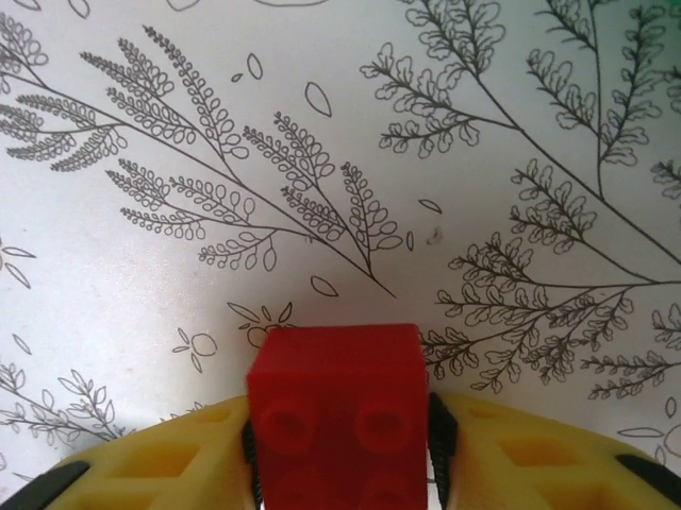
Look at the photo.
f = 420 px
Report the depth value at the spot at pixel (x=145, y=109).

about 8.0 centimetres

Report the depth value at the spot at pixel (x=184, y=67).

about 7.8 centimetres

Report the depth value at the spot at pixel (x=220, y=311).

about 9.0 centimetres

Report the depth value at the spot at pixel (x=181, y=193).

about 8.4 centimetres

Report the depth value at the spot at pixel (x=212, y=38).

about 7.6 centimetres

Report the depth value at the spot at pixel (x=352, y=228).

about 8.3 centimetres

